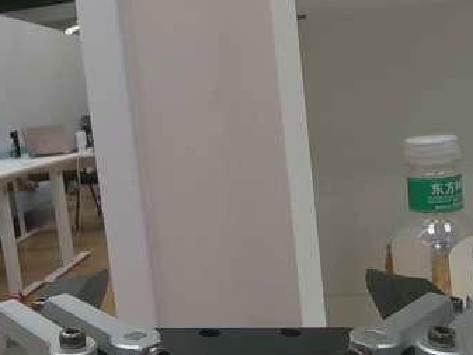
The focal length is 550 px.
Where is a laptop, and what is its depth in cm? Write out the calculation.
Pixel: (49, 139)
Edges: (25, 143), (73, 137)
Size in the image = √((73 - 25)² + (143 - 137)²) = 48 px
Physical size ≈ 36.9 cm
Depth = focal length × physical size / size in the image = 550 × 36.9 / 48 = 422.8 cm
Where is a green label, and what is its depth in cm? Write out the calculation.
Pixel: (430, 195)
Edges: (408, 196), (461, 193)
Size in the image = √((461 - 408)² + (196 - 193)²) = 53 px
Physical size ≈ 3.9 cm
Depth = focal length × physical size / size in the image = 550 × 3.9 / 53 = 40.5 cm
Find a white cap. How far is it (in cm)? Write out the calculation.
Pixel: (434, 149)
Edges: (404, 150), (459, 150)
Size in the image = 459 - 404 = 55 px
Physical size ≈ 4.1 cm
Depth = focal length × physical size / size in the image = 550 × 4.1 / 55 = 41.0 cm
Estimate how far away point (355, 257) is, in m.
0.654
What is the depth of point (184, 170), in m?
0.690
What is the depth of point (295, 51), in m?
0.404
